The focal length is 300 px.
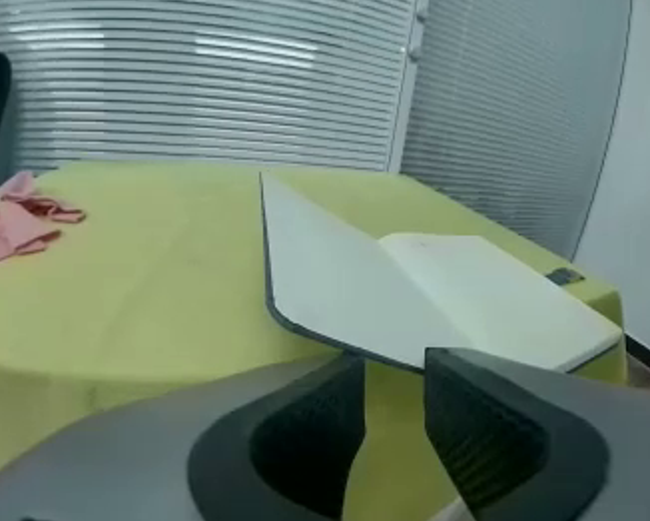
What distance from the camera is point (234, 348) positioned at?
0.598 ft

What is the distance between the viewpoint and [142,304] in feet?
0.679

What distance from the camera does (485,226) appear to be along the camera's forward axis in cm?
42.0

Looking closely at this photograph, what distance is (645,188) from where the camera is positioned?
817 mm

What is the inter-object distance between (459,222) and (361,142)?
38.1cm

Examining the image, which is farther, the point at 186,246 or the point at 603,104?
the point at 603,104

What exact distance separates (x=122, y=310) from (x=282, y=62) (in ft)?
1.969

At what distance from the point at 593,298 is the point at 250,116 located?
69.4 centimetres

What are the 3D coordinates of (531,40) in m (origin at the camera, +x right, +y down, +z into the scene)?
(0.634, -0.688, 0.642)

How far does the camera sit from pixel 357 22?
0.560 meters

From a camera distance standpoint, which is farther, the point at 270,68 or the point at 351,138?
the point at 351,138

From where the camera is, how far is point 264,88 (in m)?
0.600

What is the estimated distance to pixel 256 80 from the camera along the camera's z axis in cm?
58.9

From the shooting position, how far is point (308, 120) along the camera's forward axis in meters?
0.652

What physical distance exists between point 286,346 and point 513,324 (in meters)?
0.151

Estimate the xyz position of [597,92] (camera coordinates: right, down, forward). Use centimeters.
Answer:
(108.1, -64.9, 77.2)

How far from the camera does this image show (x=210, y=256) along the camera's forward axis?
277 millimetres

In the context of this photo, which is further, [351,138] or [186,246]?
[351,138]

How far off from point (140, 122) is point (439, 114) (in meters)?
0.742

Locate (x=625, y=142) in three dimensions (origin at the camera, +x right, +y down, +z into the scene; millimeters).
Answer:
(1308, -475, 844)

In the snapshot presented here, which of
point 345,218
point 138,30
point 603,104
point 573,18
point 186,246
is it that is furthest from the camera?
point 603,104

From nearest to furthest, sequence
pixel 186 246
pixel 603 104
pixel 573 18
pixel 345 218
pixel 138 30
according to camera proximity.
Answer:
pixel 186 246 → pixel 345 218 → pixel 138 30 → pixel 573 18 → pixel 603 104

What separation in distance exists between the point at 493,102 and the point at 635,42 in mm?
949
